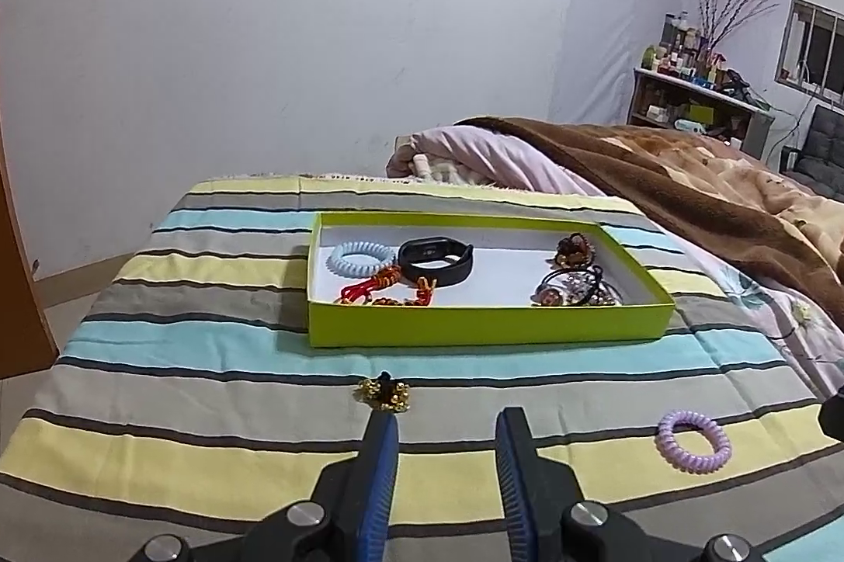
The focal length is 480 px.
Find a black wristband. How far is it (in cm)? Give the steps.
Location: (418, 251)
Edge pixels: (397, 255), (471, 266)
Size in pixels = sqrt((471 - 397)^2 + (266 - 255)^2) = 75 px
True size ≈ 6.4 cm
Distance from the camera = focal length * true size / size in pixels = 480 * 6.4 / 75 = 41.0 cm
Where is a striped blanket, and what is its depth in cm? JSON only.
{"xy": [189, 411], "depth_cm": 24.1}
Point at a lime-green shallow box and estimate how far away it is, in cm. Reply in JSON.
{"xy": [470, 310], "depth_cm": 30.9}
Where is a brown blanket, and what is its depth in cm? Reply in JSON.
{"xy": [802, 240], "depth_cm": 72.6}
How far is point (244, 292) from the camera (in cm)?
34.8
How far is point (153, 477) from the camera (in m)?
0.198
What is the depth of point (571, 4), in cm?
174.4
